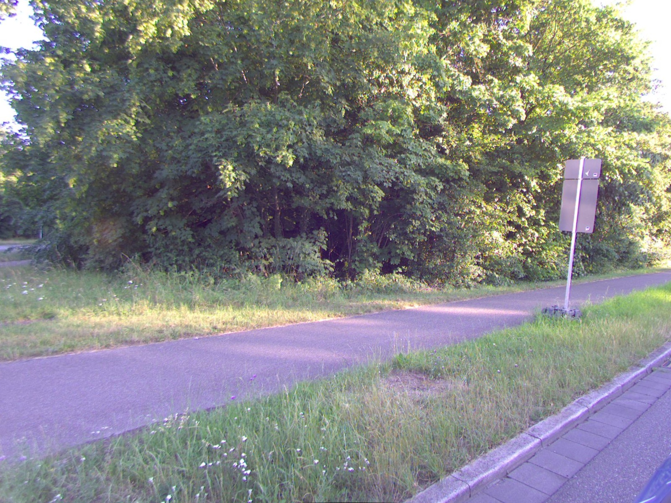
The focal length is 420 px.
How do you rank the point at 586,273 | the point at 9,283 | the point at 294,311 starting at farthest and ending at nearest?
the point at 586,273
the point at 9,283
the point at 294,311

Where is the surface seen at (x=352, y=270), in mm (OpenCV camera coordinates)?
(546, 561, 12860)

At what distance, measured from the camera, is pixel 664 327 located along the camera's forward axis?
6780mm

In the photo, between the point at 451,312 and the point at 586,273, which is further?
the point at 586,273

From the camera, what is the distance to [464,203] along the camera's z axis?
12.5 m

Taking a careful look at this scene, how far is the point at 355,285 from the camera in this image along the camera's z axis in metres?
10.7

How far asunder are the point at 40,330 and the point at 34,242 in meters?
8.37

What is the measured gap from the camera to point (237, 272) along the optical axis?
10.7 metres

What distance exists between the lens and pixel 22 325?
600 cm

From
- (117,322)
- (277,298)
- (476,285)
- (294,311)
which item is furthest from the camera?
(476,285)

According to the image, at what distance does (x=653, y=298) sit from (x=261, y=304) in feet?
29.2

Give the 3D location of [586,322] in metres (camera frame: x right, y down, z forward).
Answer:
(4.28, 1.17, 6.94)

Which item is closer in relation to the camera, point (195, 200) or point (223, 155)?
point (223, 155)

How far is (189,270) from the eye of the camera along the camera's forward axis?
1032 centimetres

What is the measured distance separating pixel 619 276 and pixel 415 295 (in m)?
13.0

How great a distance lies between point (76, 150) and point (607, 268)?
71.2ft

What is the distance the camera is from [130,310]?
23.2 ft

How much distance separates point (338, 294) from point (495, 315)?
330 centimetres

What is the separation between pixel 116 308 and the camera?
7.02m

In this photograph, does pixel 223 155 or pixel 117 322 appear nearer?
pixel 117 322

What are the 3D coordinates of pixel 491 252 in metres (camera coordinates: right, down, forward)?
(5.11, 0.05, 13.46)

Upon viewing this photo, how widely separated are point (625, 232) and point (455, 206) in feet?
45.6

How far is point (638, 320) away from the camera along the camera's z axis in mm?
6523
